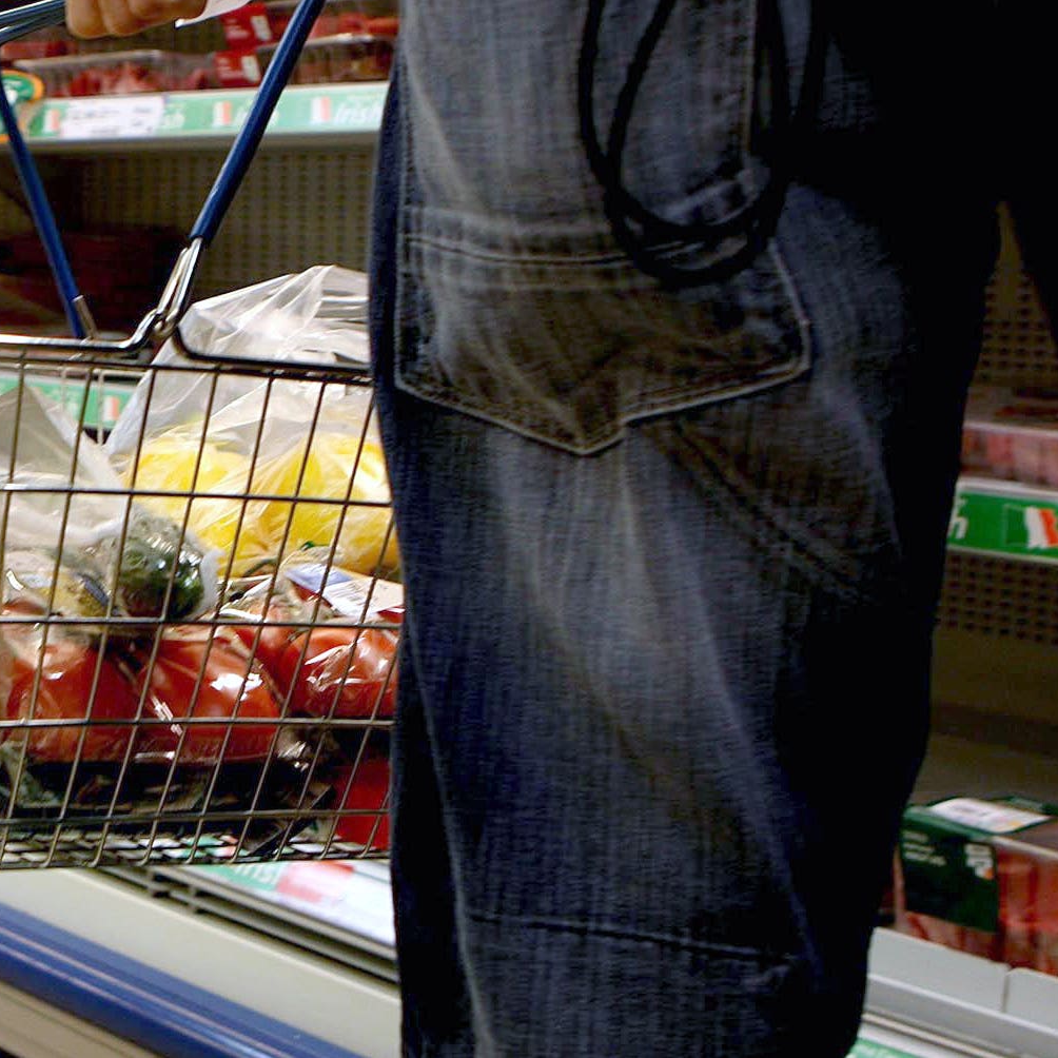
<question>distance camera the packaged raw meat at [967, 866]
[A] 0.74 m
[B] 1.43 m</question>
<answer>[B] 1.43 m</answer>
